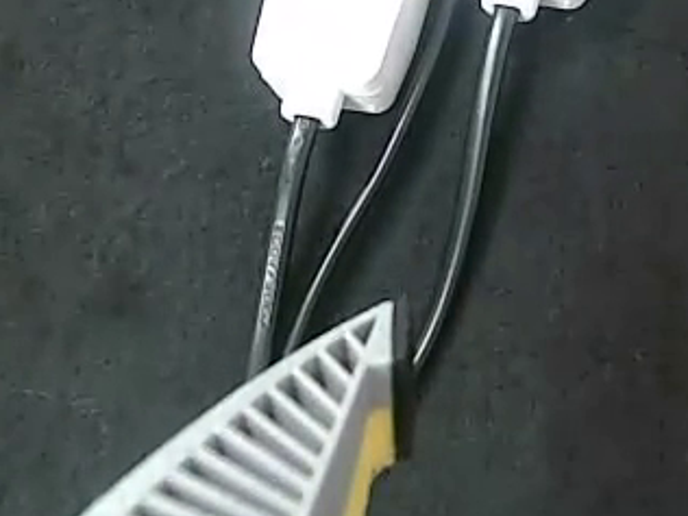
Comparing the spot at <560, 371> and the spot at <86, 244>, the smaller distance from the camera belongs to the spot at <560, 371>.
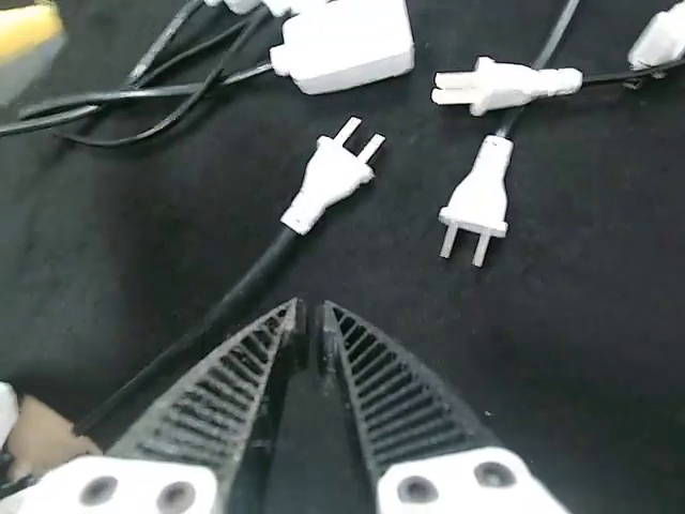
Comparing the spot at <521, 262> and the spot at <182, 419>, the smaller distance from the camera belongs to the spot at <182, 419>.
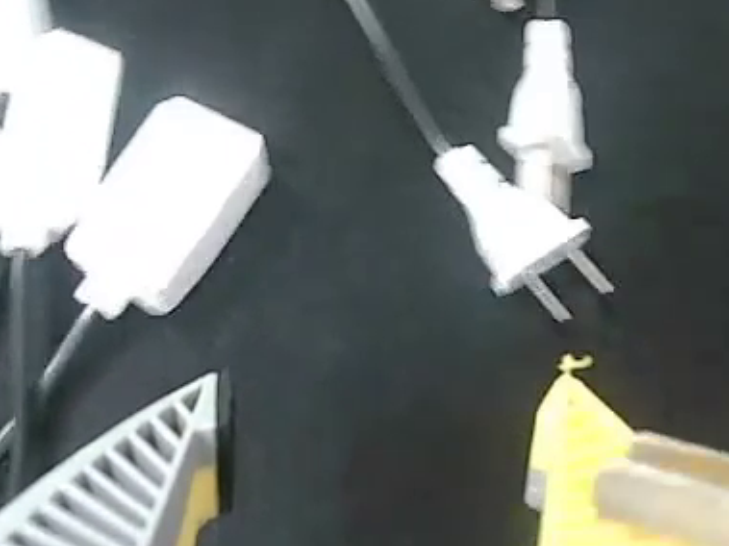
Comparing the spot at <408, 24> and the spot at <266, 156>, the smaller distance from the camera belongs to the spot at <266, 156>.
